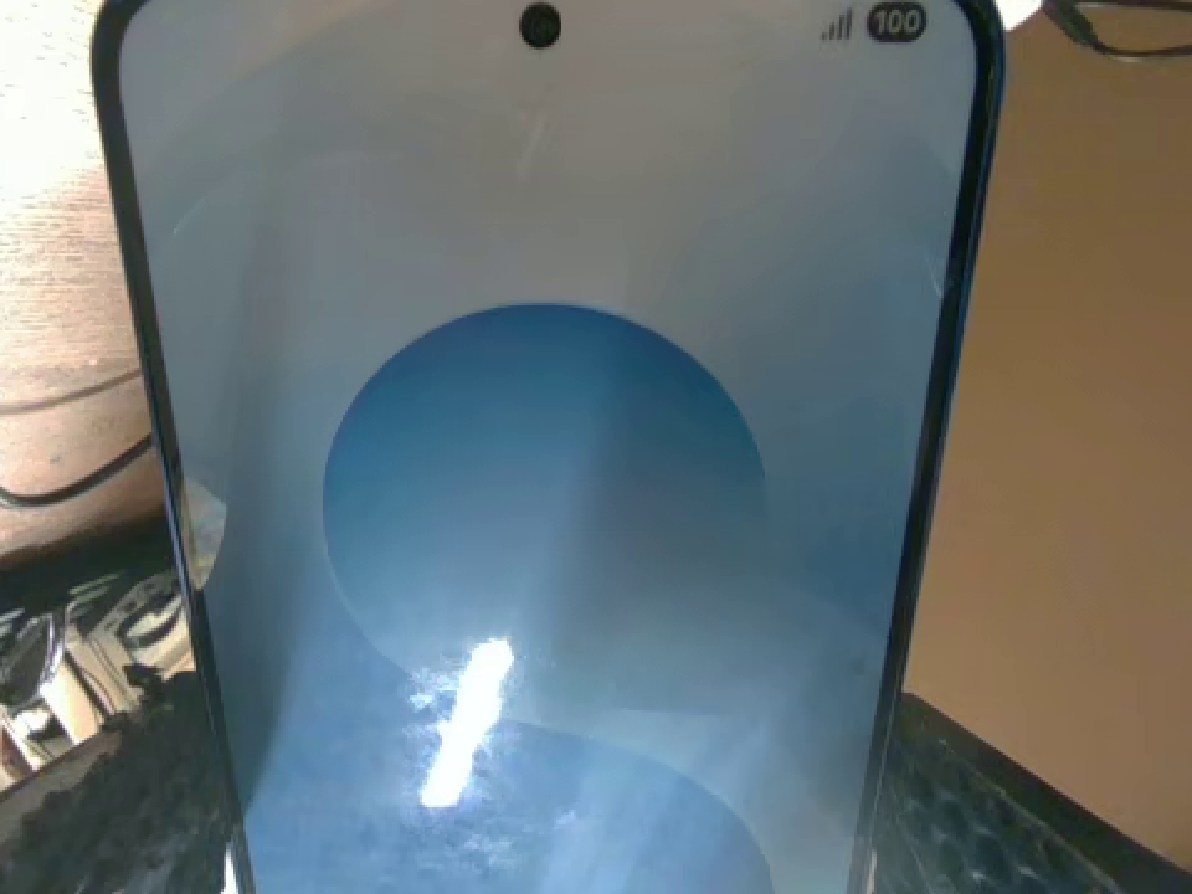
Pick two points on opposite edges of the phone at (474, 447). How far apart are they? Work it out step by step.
Real span ≈ 7.9 cm
Edge pixels: (160, 447), (939, 447)
Apparent span = 939 - 160 = 779 px
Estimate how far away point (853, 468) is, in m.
0.082
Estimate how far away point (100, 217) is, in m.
0.194
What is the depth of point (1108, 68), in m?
0.732
